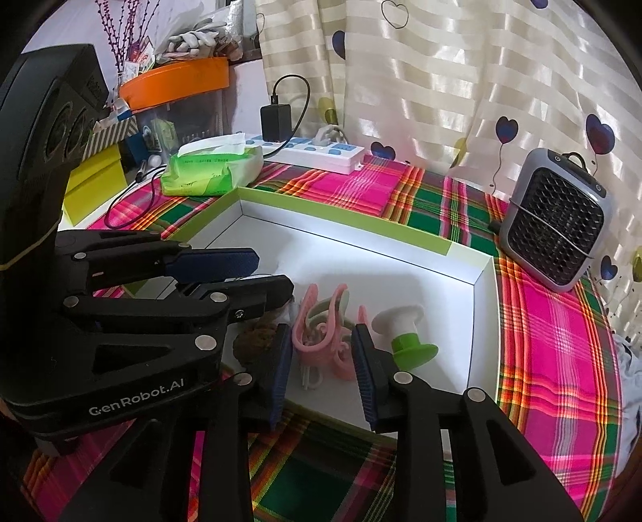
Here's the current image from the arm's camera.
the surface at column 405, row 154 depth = 38.1 cm
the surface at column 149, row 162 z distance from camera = 40.5 cm
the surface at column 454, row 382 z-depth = 12.9 cm
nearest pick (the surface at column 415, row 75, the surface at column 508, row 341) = The surface at column 508, row 341
